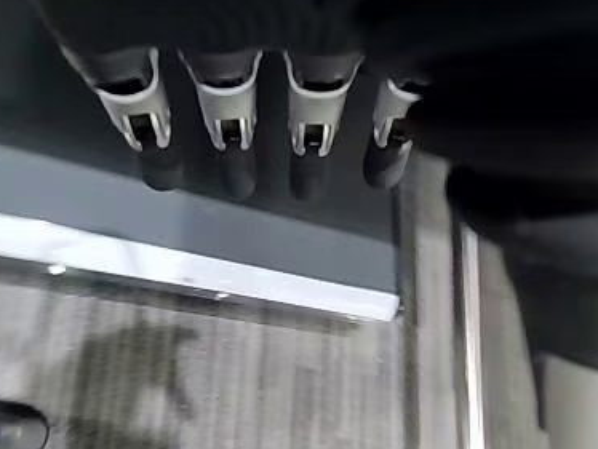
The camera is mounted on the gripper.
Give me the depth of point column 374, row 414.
The depth is 26.4 inches.

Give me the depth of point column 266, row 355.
The depth is 24.7 inches.

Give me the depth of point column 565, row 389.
The depth is 2.8 inches.

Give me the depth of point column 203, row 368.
The depth is 23.1 inches.

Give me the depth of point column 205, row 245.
The depth is 19.1 inches.

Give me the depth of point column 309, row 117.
The depth is 6.2 inches.

